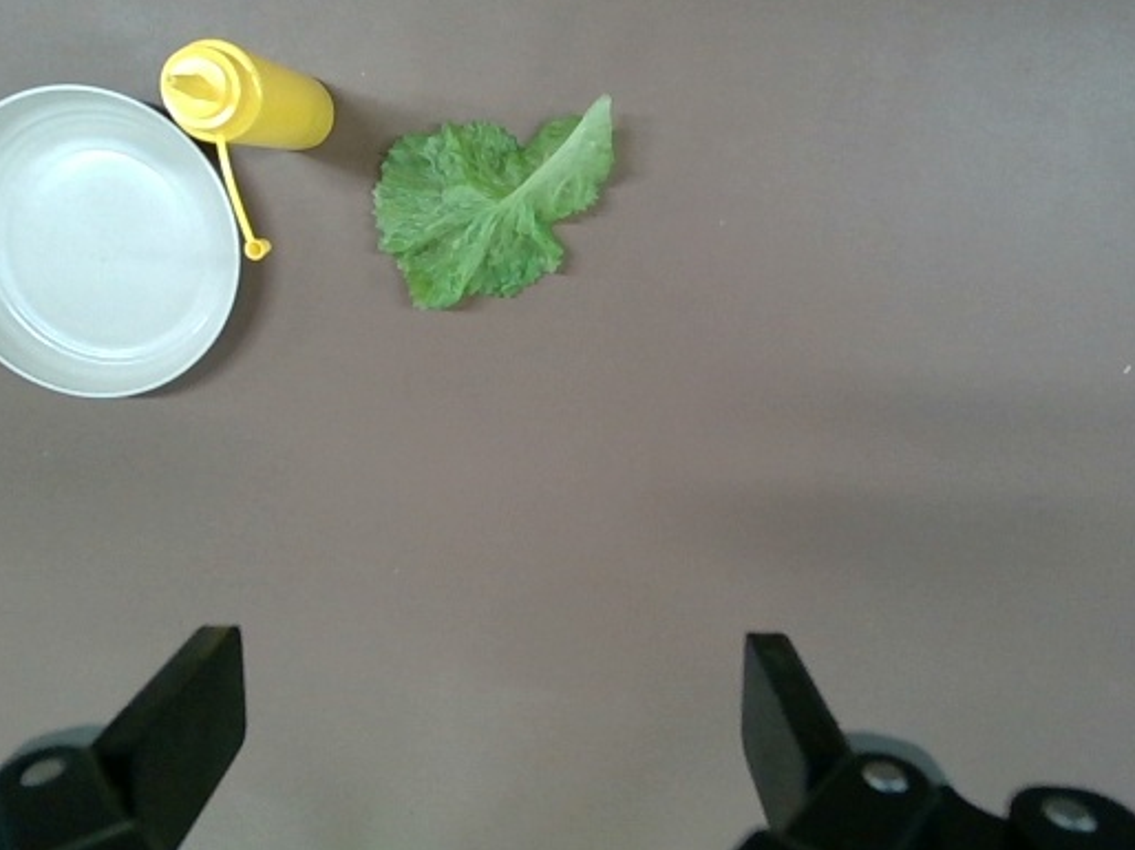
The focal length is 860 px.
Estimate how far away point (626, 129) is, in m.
0.538
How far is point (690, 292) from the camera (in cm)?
55.6
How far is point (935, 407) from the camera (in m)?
0.565
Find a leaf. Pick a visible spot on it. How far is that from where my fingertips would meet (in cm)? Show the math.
Where the fingertips would meet: pixel (502, 652), depth ~ 16.4 cm
Leaf: pixel (471, 204), depth ~ 52.9 cm
Forward = object depth - fingertip depth = 52.9 - 16.4 = 36.5 cm
Right of the fingertips ~ -4.3 cm
Down from the fingertips ~ -14.5 cm
Total distance = sqrt(forward**2 + right**2 + down**2) = sqrt(36.5**2 + (-4.3)**2 + (-14.5)**2) = 39.5 cm
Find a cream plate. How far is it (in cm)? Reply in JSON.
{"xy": [82, 237], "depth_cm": 55.8}
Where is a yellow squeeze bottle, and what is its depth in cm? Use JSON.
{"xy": [230, 96], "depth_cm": 39.7}
